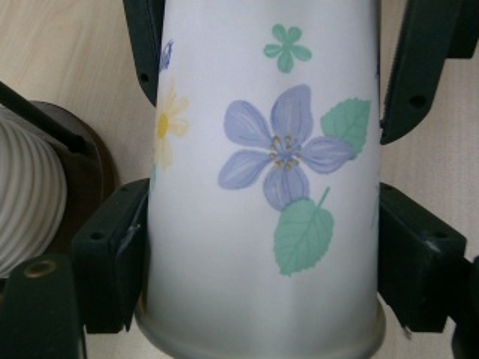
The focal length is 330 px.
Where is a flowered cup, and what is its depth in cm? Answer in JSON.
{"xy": [259, 289], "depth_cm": 5.5}
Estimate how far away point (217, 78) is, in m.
0.058
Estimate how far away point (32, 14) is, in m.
0.203
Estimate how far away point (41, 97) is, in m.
0.183
